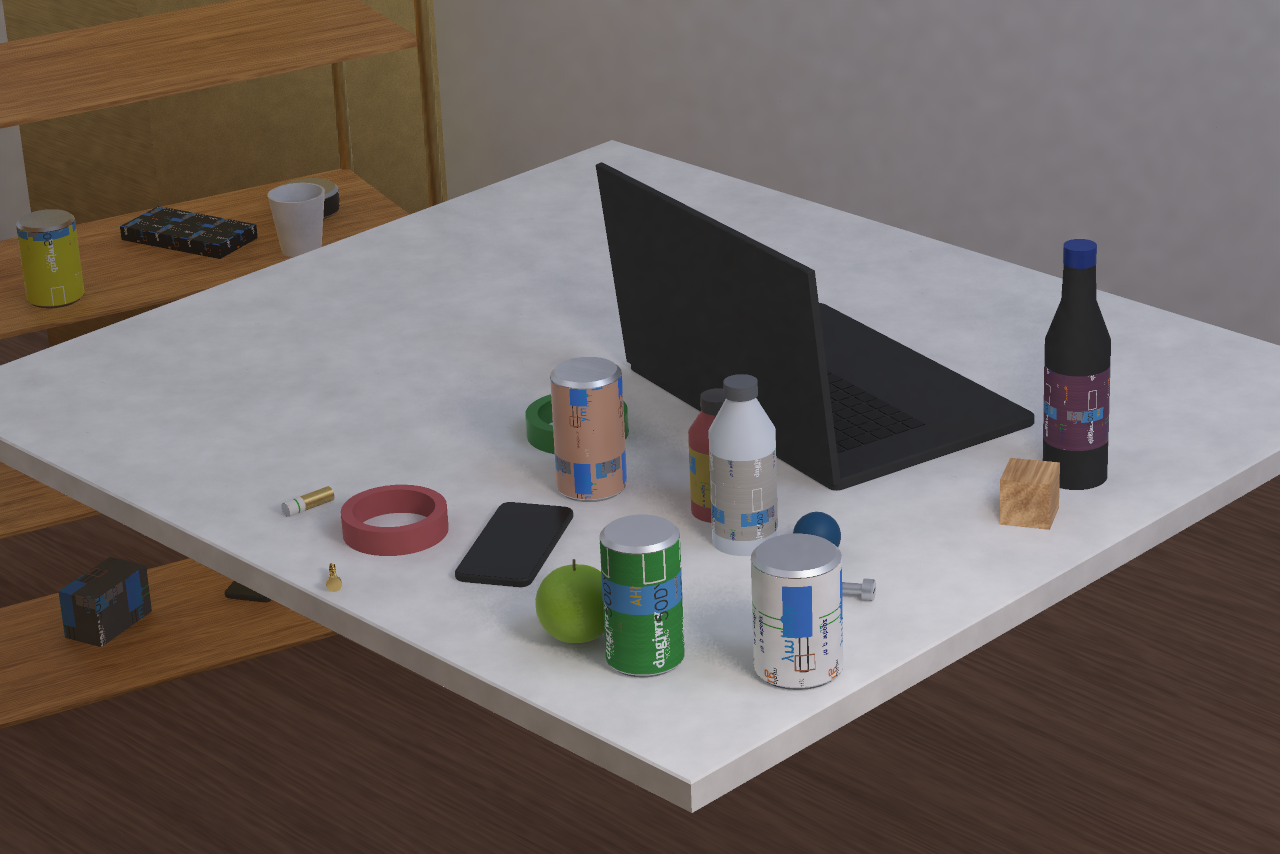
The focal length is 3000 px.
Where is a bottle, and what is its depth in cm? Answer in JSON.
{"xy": [742, 470], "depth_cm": 263.9}
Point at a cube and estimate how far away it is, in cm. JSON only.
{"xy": [1029, 493], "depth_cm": 268.7}
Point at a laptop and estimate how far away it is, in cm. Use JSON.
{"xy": [770, 331], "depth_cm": 277.0}
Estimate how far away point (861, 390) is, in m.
2.95
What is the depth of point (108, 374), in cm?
309.8
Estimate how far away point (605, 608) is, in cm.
247.8
